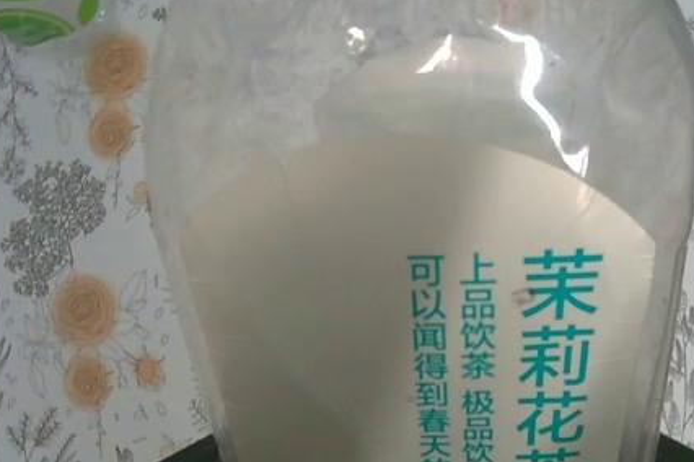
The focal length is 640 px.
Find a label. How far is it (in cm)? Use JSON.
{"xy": [419, 306], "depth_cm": 5.8}
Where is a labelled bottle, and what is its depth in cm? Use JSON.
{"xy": [422, 121], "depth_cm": 5.5}
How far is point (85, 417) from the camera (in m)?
0.369
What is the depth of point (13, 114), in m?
0.382
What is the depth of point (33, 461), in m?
0.371
